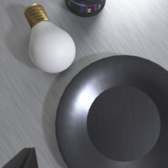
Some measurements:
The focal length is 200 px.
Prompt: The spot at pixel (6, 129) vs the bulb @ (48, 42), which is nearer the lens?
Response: The bulb @ (48, 42).

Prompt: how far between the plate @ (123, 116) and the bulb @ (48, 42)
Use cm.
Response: 13.3 centimetres.

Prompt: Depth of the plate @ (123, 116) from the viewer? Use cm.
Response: 26.0 centimetres.

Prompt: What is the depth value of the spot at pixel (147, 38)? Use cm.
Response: 28.1 centimetres.

